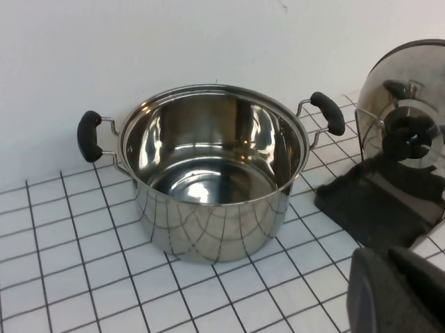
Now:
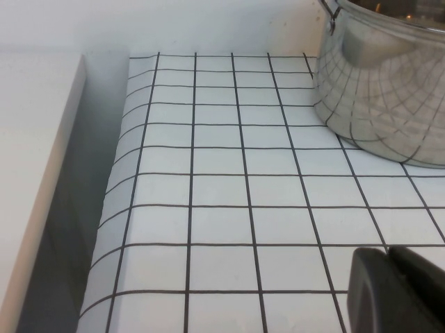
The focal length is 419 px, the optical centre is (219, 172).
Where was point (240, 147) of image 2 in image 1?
[87, 290]
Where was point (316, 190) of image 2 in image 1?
[154, 317]
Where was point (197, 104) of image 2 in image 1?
[40, 250]
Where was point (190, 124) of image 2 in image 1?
[39, 277]
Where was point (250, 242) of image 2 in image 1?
out of view
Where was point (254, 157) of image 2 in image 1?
[101, 298]
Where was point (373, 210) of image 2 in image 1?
[195, 321]
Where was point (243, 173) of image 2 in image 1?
[94, 320]
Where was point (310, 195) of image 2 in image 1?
[150, 323]
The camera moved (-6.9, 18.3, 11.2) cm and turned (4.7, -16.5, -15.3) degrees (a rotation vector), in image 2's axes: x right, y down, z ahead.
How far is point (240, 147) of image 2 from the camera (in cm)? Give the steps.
Same point in image 1: (87, 290)
Lens distortion: small
Without the rotation = (87, 290) rotated by (-4.7, 16.5, 15.3) degrees = (179, 298)
Disparity in y = 298 - 147 = 151 px
Pixels from centre = 298 - 172 = 126 px
Depth = (focal length * move down - pixels from centre * move ahead) / disparity = (419 * 18.3 - 126 * 11.2) / 151 = (7667.7 - 1411.2) / 151 = 6256.5 / 151 = 41.4 cm
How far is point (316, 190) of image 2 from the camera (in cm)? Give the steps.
Same point in image 1: (154, 317)
Lens distortion: small
Without the rotation = (154, 317) rotated by (-4.7, 16.5, 15.3) degrees = (233, 347)
Disparity in y = 347 - 190 = 157 px
Pixels from centre = 347 - 172 = 175 px
Depth = (focal length * move down - pixels from centre * move ahead) / disparity = (419 * 18.3 - 175 * 11.2) / 157 = (7667.7 - 1960) / 157 = 5707.7 / 157 = 36.4 cm
